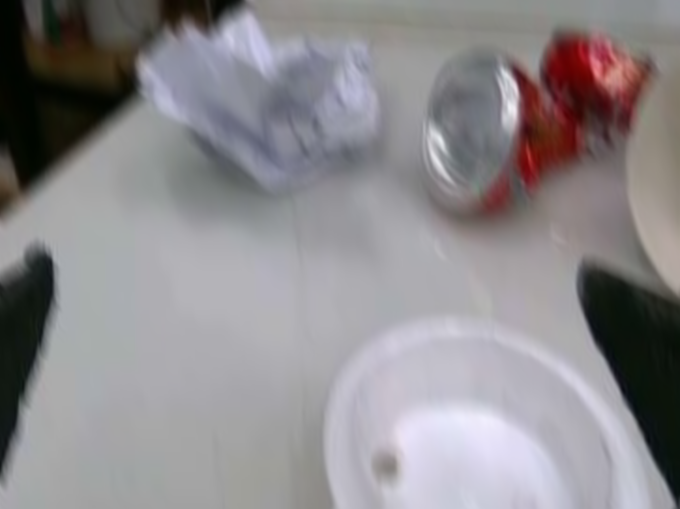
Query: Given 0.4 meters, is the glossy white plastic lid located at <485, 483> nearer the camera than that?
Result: yes
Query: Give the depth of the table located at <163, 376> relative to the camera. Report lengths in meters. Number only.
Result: 0.234
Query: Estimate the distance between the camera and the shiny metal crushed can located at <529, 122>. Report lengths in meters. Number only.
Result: 0.311
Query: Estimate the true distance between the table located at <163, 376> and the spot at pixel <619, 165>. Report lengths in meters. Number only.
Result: 0.245
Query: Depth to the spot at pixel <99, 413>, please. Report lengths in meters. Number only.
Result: 0.222
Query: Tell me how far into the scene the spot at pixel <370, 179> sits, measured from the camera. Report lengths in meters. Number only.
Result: 0.329
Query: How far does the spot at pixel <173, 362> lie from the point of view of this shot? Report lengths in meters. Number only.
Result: 0.241
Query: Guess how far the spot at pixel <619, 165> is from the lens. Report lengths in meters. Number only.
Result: 0.335
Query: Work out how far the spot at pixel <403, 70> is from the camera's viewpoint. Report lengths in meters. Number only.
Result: 0.416
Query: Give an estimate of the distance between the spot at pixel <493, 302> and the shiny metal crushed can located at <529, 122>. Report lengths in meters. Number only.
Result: 0.083
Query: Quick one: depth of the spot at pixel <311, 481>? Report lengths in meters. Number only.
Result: 0.206
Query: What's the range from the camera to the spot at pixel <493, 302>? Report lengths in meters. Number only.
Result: 0.265
